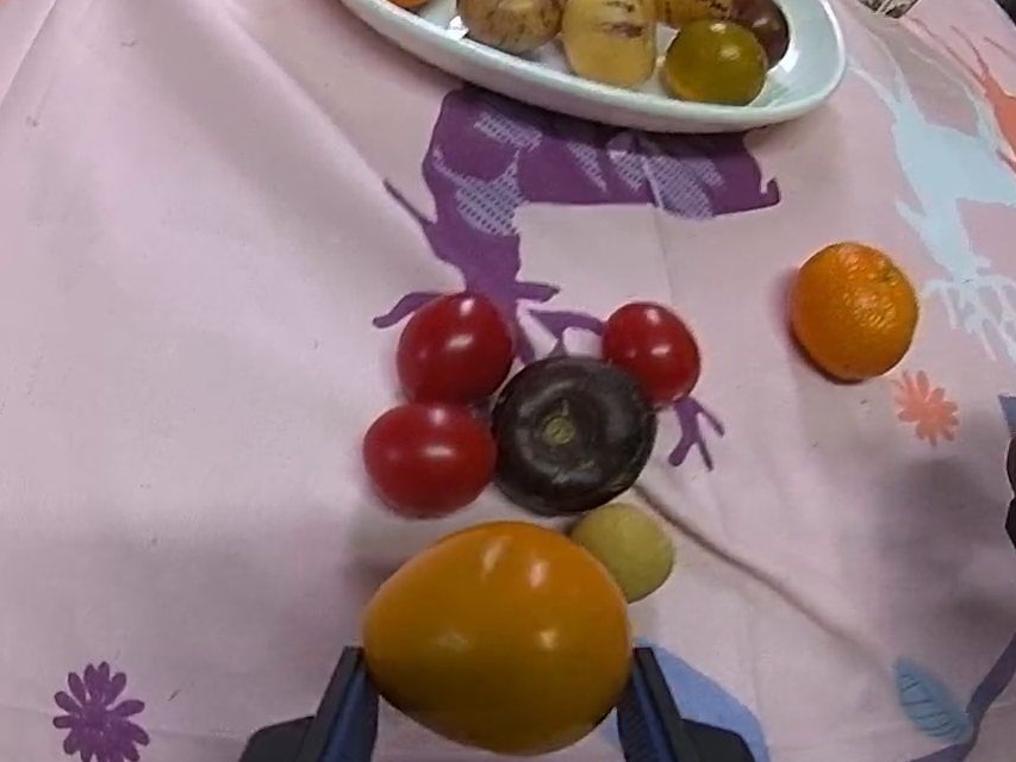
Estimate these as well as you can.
Q: Cropping away the lower part of the picture bit by bit, which of the dark fruit located at (x=577, y=424) or the orange-yellow tomato located at (x=497, y=638) is the last to remain?
A: The dark fruit.
Q: If the tangerine located at (x=854, y=305) is struck on the side facing away from the orange-yellow tomato located at (x=497, y=638), which way does it get knocked from the camera's view, right or left?
A: Left.
Q: A helper must lay a rope straight from the camera to one object. Which requires the shortest rope, the dark fruit located at (x=577, y=424) or the orange-yellow tomato located at (x=497, y=638)?
A: The orange-yellow tomato.
Q: If one person said the tangerine located at (x=854, y=305) is left of the orange-yellow tomato located at (x=497, y=638) and another said the orange-yellow tomato located at (x=497, y=638) is left of the tangerine located at (x=854, y=305), which claim would be right, the first claim or the second claim?
A: The second claim.
Q: Does the dark fruit located at (x=577, y=424) fail to be farther from the camera than the orange-yellow tomato located at (x=497, y=638)?
A: No.
